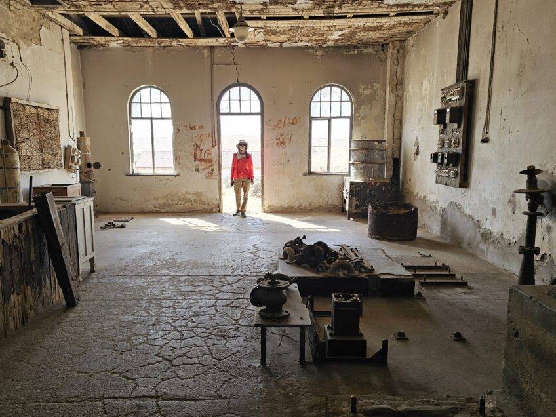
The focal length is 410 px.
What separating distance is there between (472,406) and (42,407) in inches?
101

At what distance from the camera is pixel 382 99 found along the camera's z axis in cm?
1020

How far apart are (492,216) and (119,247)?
5.65 meters

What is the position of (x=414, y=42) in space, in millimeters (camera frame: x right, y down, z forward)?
(2926, -3571, 9049)

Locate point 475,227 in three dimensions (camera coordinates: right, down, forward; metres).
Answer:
(2.98, 0.29, 6.33)

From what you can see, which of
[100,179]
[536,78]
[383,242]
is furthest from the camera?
[100,179]

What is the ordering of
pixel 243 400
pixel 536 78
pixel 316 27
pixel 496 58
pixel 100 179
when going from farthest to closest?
pixel 100 179 > pixel 316 27 > pixel 496 58 > pixel 536 78 > pixel 243 400

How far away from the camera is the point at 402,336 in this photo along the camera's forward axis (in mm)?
3526

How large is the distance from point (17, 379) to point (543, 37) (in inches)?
241

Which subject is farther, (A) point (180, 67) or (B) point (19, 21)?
(A) point (180, 67)

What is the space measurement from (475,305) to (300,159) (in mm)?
6532

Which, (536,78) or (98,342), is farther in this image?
(536,78)

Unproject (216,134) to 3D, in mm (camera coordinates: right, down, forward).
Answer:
(-1530, -1843, 10092)

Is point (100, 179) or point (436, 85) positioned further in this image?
point (100, 179)

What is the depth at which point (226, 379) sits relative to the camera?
9.27 feet

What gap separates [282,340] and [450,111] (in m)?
4.95

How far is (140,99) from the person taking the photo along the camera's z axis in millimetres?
10053

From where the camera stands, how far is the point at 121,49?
9.70m

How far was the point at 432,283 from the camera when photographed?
16.1 feet

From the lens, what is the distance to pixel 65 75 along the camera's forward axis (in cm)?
834

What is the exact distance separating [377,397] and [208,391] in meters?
1.09

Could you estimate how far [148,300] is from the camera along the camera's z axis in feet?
13.9

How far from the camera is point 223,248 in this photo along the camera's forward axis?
645cm
